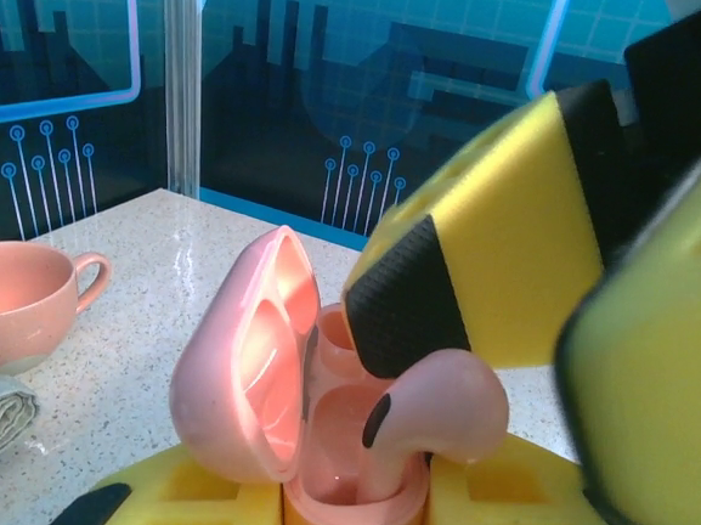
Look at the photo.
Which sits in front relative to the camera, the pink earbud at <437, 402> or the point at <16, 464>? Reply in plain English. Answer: Between the pink earbud at <437, 402> and the point at <16, 464>, the one closer to the camera is the pink earbud at <437, 402>.
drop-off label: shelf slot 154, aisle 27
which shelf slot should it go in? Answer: slot 154
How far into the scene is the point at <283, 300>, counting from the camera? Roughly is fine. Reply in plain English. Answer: In this image, the depth of the point at <283, 300> is roughly 79 mm.
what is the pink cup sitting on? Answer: the speckled white countertop
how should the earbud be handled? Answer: gently, without squeezing hard
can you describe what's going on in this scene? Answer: yellow and black gripper parts are around a small open pink container on a speckled white countertop. a pink cup and a bit of folded greyish cloth sit off to the left. behind the counter are dark panels with glowing blue circuit-like graphics.
